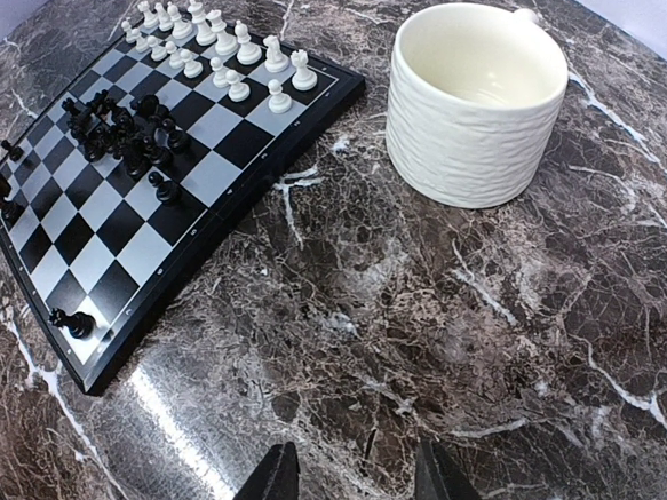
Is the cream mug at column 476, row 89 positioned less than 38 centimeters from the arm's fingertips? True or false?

true

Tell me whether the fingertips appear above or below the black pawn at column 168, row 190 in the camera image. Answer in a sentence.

In the camera image, the fingertips are below the black pawn at column 168, row 190.

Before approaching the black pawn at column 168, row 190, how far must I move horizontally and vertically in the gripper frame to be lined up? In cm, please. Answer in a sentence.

Move 12.0 centimeters to the left and 3.1 centimeters up.

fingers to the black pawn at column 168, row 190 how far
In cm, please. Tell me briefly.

Estimated at 20.5 centimeters.

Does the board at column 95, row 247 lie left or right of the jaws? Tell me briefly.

The board at column 95, row 247? left.

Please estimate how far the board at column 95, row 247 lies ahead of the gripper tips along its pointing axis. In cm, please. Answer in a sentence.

I'd say 14.6 centimeters.

